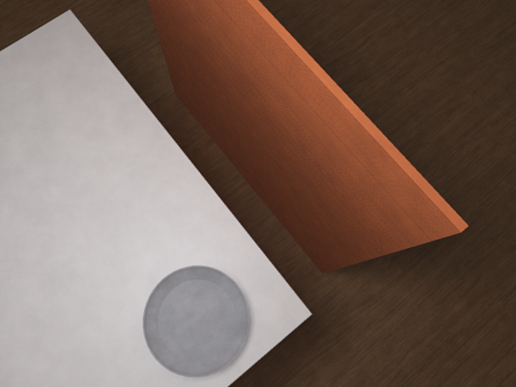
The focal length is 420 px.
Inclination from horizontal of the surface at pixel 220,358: 26°
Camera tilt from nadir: 14°
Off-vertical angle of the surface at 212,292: 90°
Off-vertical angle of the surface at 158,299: 65°
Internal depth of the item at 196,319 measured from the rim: 1.8 centimeters
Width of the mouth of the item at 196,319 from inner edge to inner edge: 26.4 centimeters
